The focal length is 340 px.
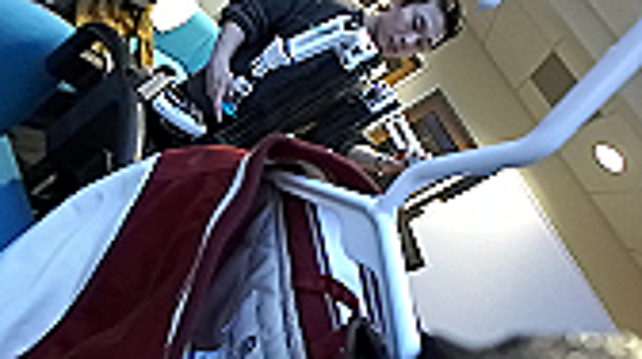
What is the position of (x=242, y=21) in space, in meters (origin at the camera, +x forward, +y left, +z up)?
(0.975, 0.211, 0.480)

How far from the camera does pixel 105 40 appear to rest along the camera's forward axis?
2.173 ft

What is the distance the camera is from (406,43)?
106.8cm

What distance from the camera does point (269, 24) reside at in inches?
39.95

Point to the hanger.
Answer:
[384, 200]

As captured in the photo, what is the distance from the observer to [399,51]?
109.1 cm

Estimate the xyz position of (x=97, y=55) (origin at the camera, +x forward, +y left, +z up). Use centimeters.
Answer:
(77.5, 49.9, 30.5)

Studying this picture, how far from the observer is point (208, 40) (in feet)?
6.43

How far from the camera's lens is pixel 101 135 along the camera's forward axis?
0.61 metres

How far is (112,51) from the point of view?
2.084 feet

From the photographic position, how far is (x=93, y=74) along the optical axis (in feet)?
2.57
